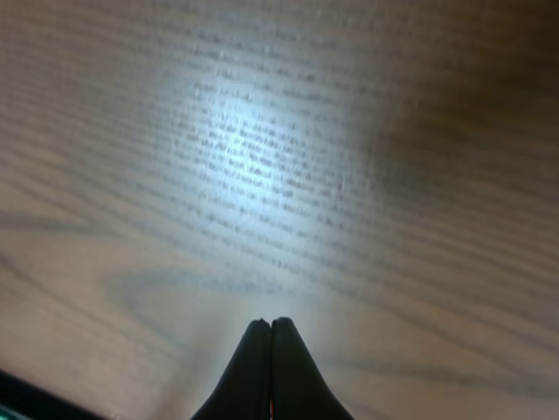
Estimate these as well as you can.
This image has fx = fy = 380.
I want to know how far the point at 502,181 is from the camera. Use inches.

4.2 in

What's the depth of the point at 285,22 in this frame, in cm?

10.2 cm

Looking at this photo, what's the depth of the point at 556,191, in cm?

10.5 cm

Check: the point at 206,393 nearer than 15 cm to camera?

No

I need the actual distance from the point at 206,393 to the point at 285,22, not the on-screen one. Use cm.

20.2 cm

